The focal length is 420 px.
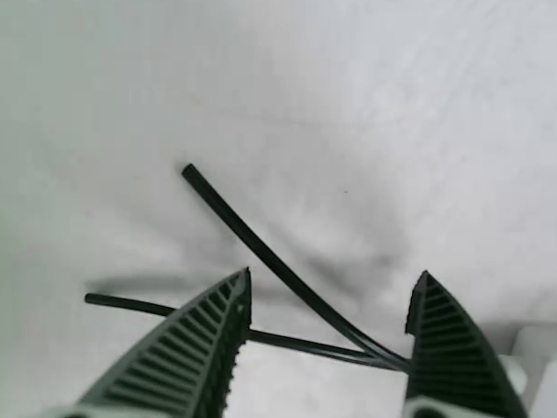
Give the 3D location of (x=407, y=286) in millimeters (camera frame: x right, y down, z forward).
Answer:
(41, 24, 133)

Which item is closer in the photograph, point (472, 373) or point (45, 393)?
point (472, 373)

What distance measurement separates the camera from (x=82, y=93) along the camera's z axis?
0.378 feet

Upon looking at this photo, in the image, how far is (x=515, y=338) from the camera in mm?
140

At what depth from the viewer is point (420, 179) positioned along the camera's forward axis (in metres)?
0.121

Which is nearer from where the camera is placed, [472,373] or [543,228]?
[472,373]

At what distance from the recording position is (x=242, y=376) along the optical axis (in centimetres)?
14.8

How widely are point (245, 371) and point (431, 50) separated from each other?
11.7cm

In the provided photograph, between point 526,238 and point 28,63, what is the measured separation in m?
0.151

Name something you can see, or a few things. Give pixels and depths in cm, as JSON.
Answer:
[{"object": "white block", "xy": [545, 360], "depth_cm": 12.0}]

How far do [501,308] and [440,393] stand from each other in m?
0.066

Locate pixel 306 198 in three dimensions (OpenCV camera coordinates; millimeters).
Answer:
(8, -3, 124)

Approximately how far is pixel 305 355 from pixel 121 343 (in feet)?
0.211

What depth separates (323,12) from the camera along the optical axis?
0.106m

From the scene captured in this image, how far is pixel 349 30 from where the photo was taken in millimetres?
107

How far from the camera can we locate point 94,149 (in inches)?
4.75

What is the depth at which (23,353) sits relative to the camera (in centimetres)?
14.9
